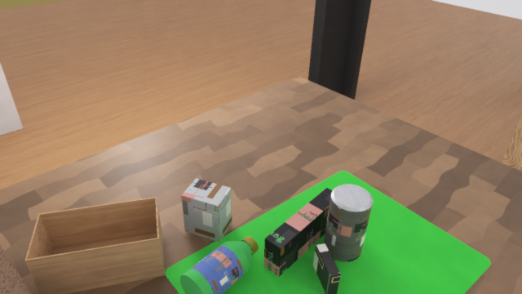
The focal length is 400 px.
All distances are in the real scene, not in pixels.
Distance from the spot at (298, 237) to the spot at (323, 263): 0.057 m
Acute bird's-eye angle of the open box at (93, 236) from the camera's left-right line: 14°
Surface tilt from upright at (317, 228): 0°
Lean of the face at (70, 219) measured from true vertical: 0°
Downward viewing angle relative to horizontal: 33°
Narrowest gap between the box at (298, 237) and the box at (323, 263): 0.026 m
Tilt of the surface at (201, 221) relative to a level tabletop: 90°
